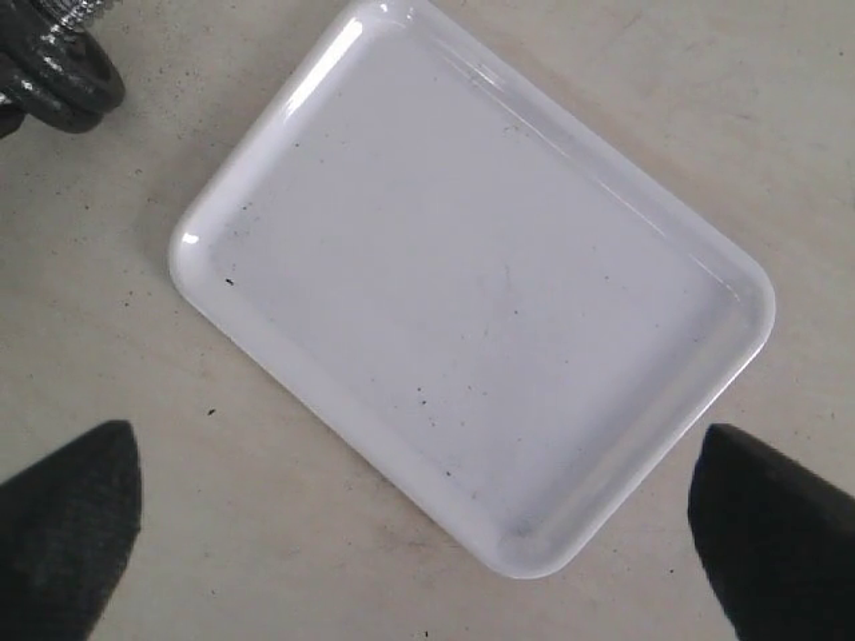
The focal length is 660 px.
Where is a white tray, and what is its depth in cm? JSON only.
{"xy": [490, 303], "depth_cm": 33.0}
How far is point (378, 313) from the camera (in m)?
0.338
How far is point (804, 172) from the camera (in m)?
0.311
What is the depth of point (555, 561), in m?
0.321
